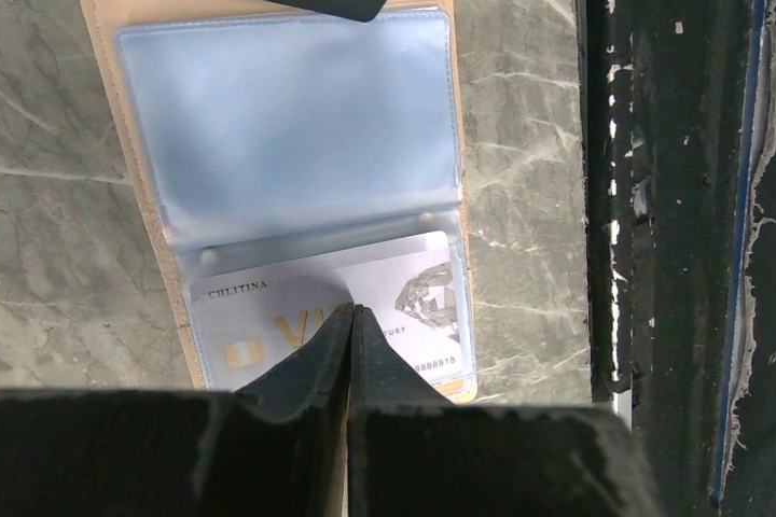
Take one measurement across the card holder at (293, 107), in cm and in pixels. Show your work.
Actual size ≈ 9.6 cm
Opposite edges: (160, 220), (461, 200)
Apparent size = √((461 − 160)² + (220 − 200)²) = 302 px
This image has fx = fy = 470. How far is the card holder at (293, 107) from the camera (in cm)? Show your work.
Depth = focal length × actual size ÷ apparent size = 470 × 9.6 ÷ 302 = 14.9 cm
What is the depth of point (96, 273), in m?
0.146
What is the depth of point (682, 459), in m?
0.236
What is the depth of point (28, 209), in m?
0.136
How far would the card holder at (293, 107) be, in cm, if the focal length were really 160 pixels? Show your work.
Depth = focal length × actual size ÷ apparent size = 160 × 9.6 ÷ 302 = 5.1 cm
